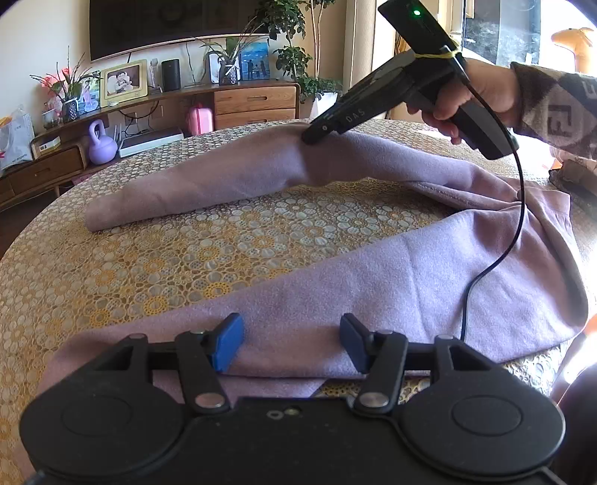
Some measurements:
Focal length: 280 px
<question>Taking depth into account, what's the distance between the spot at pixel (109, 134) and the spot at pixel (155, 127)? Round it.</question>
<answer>0.32m</answer>
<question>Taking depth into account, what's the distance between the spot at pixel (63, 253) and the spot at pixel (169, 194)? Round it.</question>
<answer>0.13m</answer>
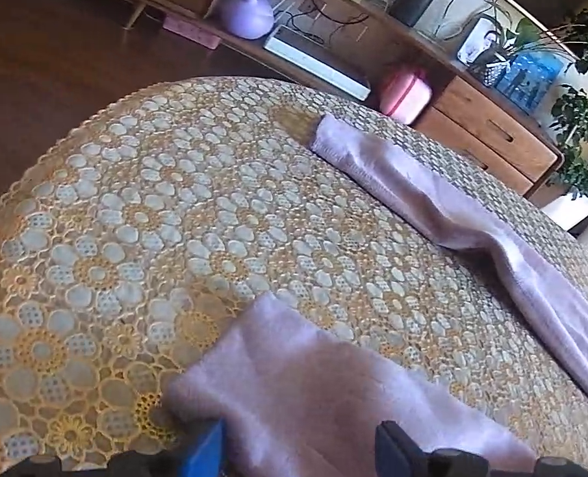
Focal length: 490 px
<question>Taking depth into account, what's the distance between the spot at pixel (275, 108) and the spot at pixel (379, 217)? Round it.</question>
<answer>0.13m</answer>
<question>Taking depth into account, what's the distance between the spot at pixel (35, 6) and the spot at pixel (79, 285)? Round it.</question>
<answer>1.74m</answer>
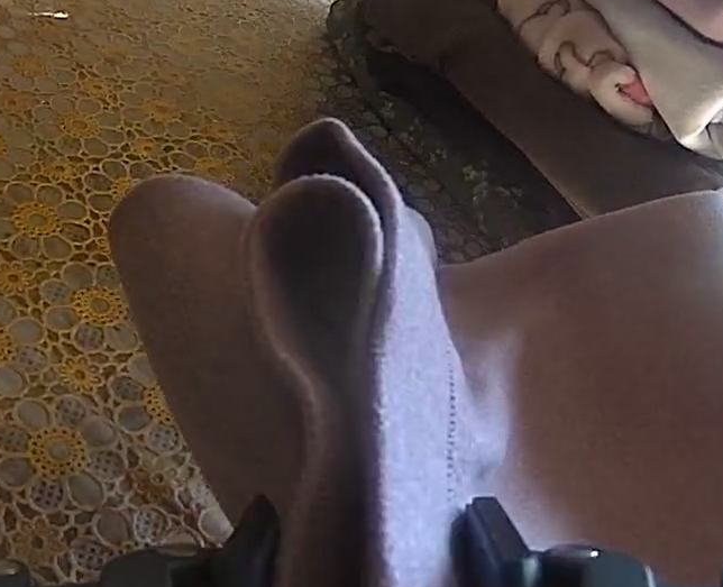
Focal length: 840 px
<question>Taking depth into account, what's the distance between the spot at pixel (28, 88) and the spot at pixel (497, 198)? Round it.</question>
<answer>0.25m</answer>
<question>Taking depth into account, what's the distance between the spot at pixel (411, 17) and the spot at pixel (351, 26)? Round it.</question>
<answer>0.07m</answer>
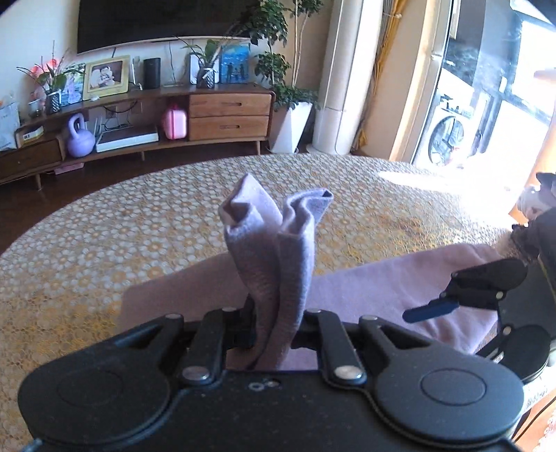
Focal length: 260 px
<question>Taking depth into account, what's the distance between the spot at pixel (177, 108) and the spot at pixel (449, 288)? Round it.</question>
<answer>1.52m</answer>
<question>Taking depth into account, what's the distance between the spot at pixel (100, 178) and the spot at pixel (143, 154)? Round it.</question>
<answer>0.34m</answer>
